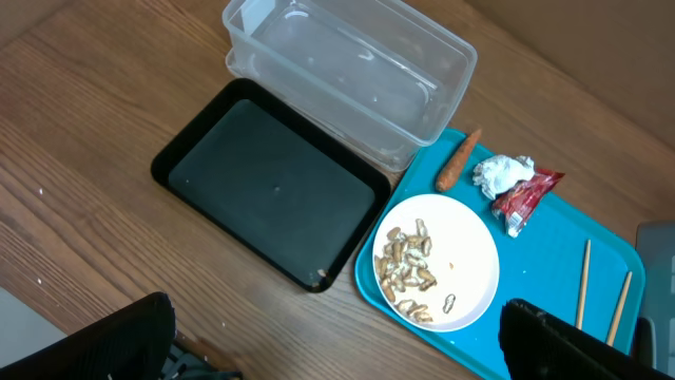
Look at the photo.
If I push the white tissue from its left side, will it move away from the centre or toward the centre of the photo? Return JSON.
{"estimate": "away from the centre"}

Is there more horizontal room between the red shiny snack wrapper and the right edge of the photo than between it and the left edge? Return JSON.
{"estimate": "no"}

